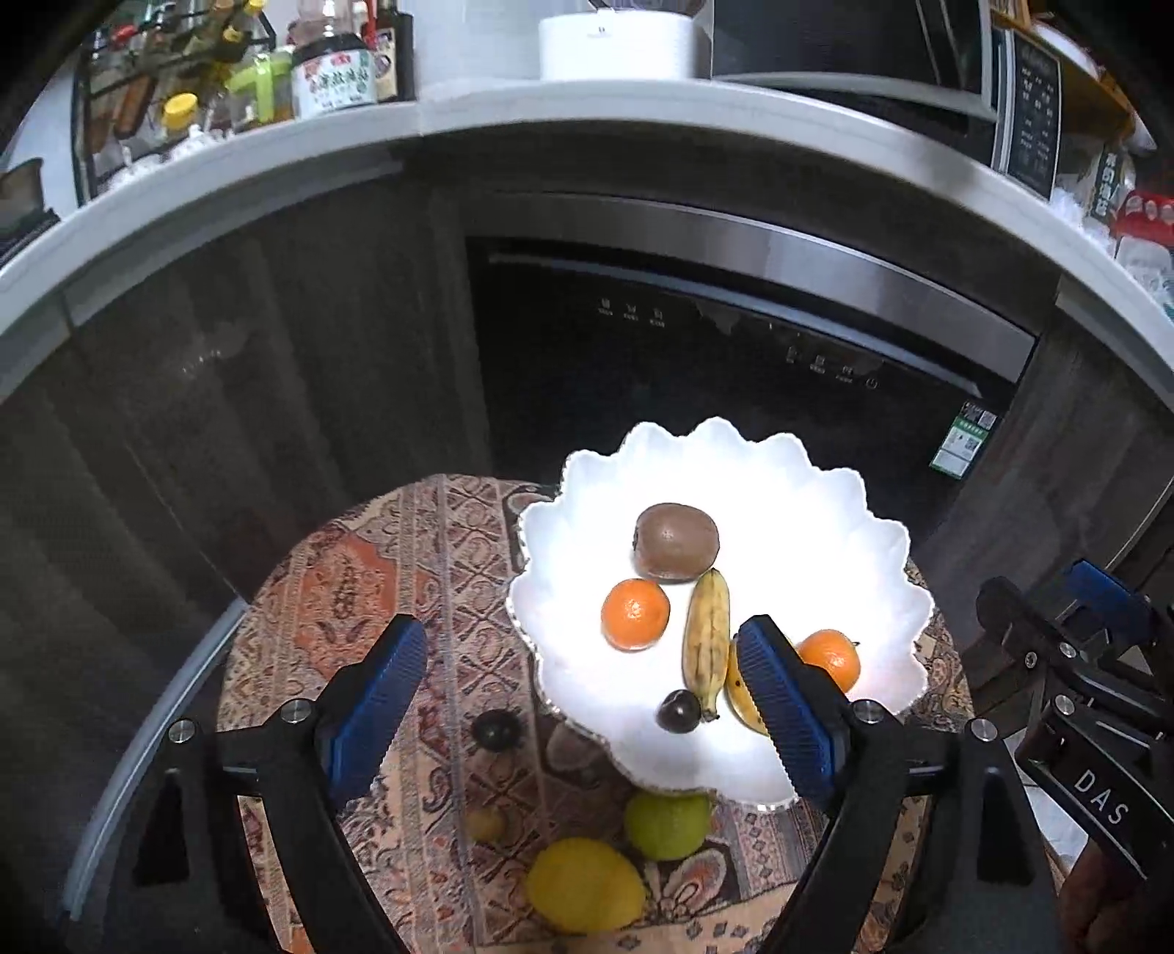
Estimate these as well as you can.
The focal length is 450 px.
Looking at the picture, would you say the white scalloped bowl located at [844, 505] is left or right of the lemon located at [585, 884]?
right
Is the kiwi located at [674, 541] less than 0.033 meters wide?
no
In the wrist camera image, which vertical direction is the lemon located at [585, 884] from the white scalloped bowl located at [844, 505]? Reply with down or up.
down
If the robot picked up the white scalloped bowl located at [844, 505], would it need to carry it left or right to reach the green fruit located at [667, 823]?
left
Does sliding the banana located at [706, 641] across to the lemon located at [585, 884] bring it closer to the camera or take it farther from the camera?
closer
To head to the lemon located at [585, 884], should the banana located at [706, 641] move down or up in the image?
down
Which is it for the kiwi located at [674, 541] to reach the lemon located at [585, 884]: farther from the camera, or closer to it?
closer
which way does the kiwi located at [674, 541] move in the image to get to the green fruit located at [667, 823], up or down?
down
